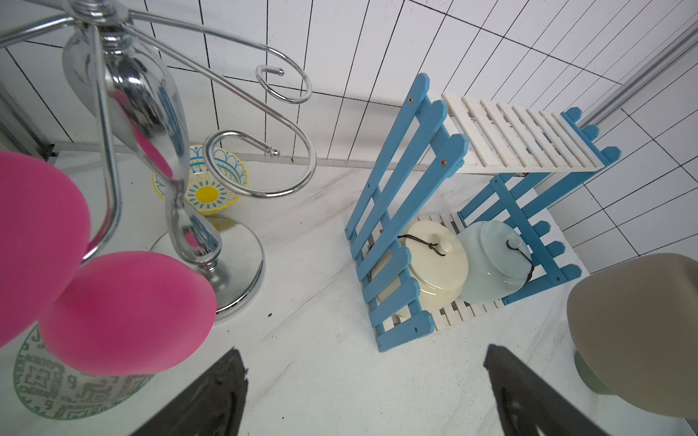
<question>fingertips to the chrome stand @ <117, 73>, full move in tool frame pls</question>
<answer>left by 13.0 cm, up by 9.4 cm and forward by 8.8 cm</answer>
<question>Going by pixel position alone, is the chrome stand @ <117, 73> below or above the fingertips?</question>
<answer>above</answer>
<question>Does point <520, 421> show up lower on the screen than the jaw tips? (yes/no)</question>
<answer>yes</answer>
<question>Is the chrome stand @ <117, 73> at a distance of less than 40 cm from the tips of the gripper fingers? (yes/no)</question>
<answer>yes</answer>
